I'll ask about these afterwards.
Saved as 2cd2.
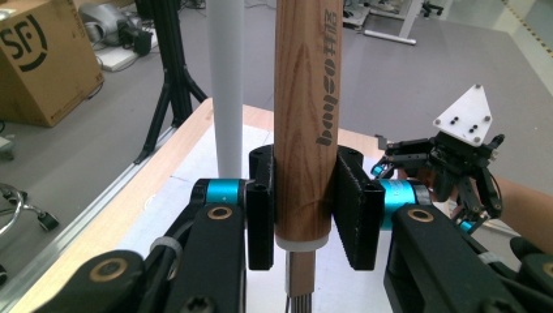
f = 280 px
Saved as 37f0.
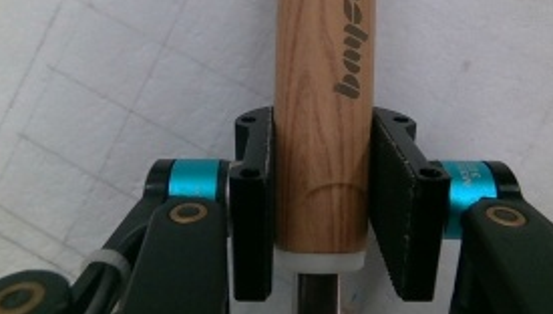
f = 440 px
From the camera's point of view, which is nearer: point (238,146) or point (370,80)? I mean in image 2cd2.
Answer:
point (238,146)
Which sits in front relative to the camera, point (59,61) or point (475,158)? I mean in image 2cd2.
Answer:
point (475,158)
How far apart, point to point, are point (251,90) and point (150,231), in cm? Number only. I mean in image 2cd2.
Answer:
151
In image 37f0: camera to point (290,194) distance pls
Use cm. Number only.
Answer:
8
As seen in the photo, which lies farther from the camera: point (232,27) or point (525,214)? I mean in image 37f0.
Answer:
point (232,27)
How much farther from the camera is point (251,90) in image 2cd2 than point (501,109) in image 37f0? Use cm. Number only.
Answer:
174
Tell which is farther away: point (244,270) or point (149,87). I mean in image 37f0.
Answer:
point (149,87)
